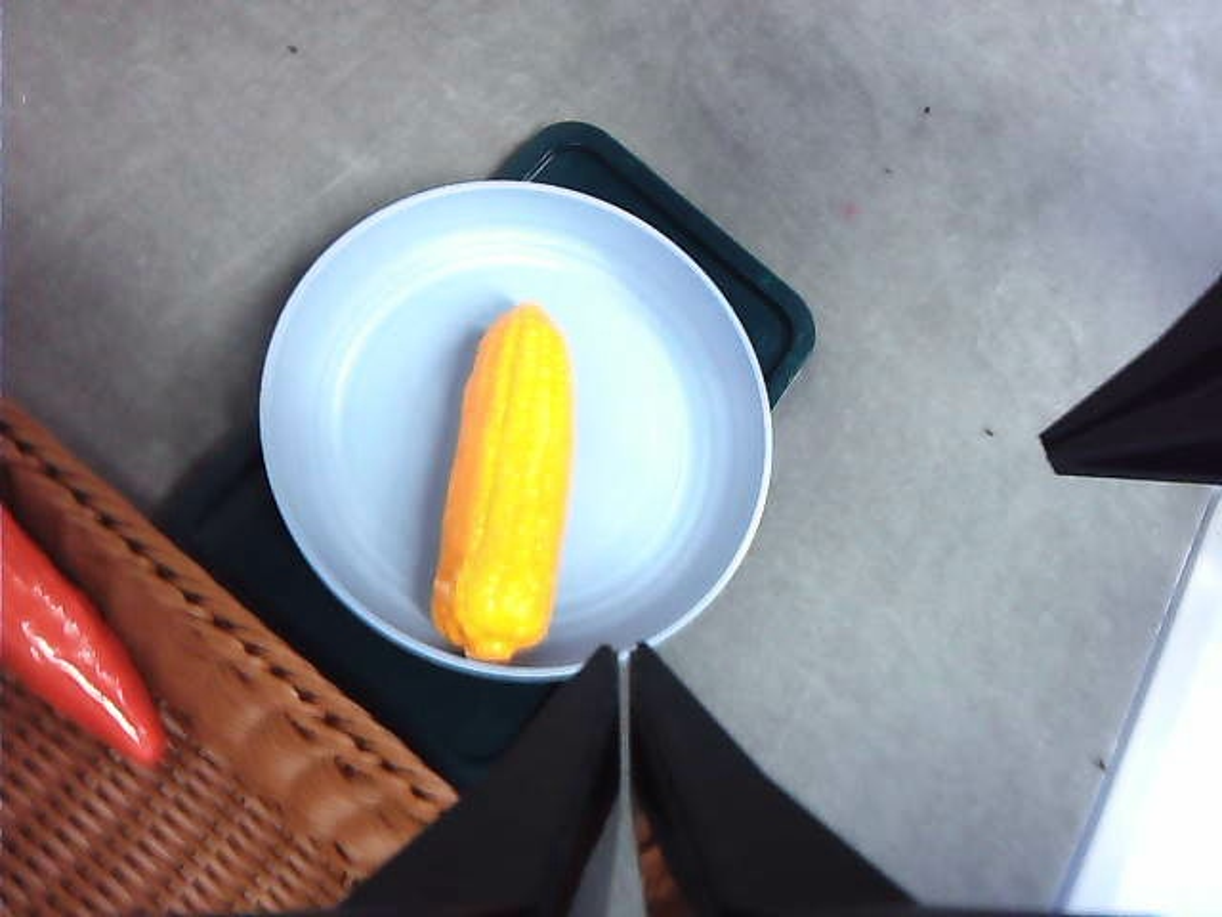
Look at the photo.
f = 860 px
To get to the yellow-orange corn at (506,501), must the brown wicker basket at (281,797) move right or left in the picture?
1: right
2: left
1
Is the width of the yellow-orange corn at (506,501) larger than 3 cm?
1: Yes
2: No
1
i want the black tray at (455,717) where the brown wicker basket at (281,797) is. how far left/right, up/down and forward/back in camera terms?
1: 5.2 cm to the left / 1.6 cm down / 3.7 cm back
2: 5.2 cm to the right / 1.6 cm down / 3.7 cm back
1
